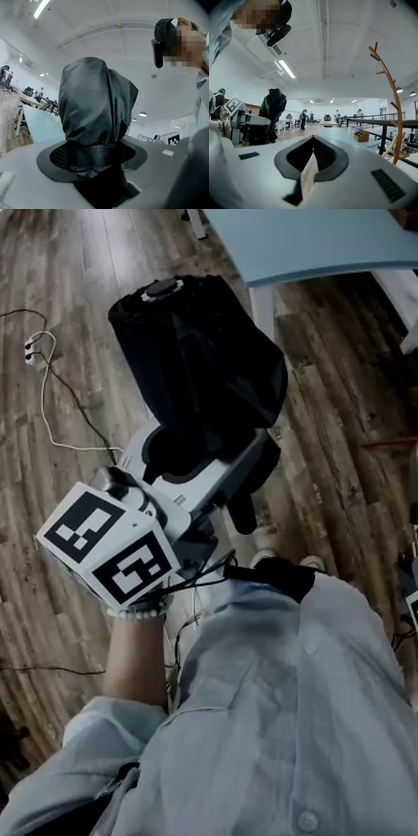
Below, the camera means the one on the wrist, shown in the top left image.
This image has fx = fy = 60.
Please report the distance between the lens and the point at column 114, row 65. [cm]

roughly 296.8 cm

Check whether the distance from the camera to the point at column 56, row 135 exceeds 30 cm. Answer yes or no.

yes

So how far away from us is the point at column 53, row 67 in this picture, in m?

roughly 2.299 m

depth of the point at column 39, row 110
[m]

roughly 1.045 m

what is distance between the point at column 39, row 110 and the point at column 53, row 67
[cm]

roughly 251.8 cm

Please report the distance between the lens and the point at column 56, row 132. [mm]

roughly 619 mm

